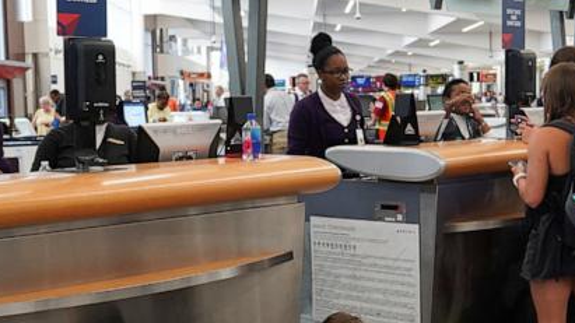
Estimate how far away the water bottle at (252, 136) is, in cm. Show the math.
Edge pixels: (252, 112), (252, 159)
True span: about 22.3 cm
Apparent span = 159 - 112 = 47 px
Focal length: about 890 px
Depth = focal length * true span / apparent span = 890 * 22.3 / 47 = 422.3 cm
